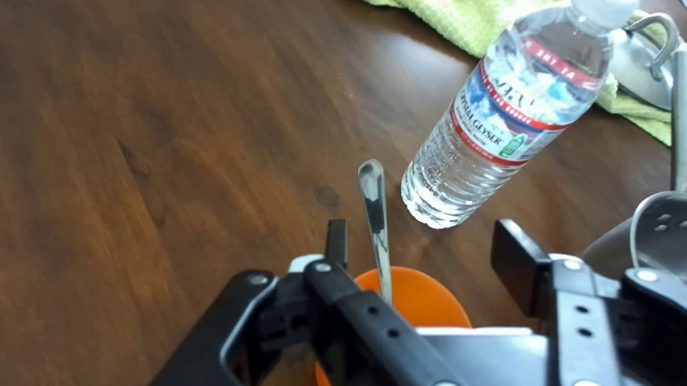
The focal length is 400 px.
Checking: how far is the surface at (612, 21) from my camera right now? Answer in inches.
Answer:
7.4 inches
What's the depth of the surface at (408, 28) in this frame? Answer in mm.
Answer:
472 millimeters
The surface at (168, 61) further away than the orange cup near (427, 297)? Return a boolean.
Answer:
True
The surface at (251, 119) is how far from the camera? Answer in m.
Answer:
0.352 meters
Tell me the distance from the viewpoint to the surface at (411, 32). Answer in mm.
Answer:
469 millimeters
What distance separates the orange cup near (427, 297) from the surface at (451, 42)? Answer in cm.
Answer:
35.1 centimeters
